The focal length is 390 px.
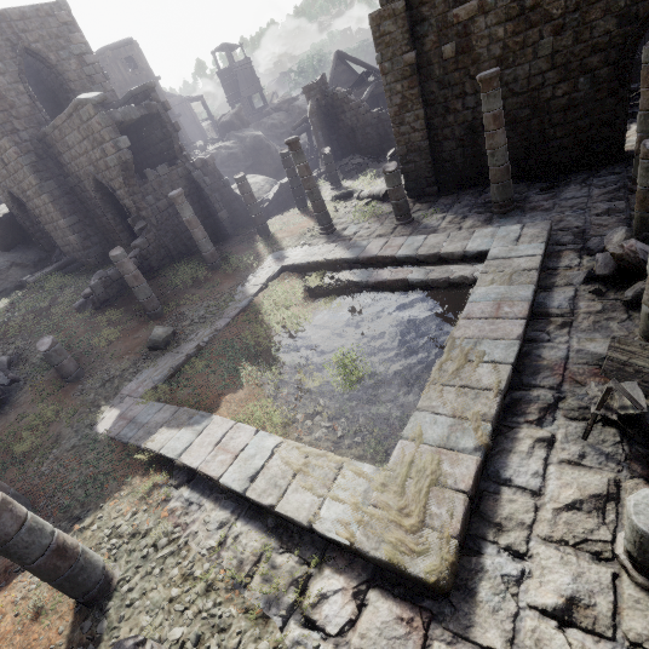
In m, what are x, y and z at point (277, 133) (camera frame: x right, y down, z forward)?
(-5.64, -22.66, 46.72)

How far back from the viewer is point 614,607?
4.06 m

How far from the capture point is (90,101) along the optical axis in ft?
44.7

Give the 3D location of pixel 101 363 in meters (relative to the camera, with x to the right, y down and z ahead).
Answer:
(-7.32, 1.30, 12.34)

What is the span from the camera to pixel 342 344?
1013 centimetres

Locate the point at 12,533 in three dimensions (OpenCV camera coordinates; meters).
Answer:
(-4.14, 2.77, 4.89)

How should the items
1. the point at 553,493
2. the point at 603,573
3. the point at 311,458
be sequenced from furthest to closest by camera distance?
the point at 311,458
the point at 553,493
the point at 603,573

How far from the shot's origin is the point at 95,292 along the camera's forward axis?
1456cm

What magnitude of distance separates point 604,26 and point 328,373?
1248 centimetres

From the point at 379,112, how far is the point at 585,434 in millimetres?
24860

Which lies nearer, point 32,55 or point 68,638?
point 68,638

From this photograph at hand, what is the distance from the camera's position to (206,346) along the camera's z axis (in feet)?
39.2

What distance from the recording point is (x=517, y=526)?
5012mm

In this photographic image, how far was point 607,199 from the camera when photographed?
11.1 m

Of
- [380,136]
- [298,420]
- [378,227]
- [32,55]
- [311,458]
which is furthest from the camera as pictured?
[380,136]

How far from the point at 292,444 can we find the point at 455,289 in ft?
20.4

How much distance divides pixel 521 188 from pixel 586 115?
2593 mm

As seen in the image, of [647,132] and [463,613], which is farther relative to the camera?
[647,132]

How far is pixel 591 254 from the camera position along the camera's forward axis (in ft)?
30.3

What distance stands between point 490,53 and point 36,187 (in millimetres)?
19133

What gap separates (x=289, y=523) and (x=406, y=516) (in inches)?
75.2

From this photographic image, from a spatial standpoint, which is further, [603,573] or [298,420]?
[298,420]

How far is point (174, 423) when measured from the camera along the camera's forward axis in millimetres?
8646
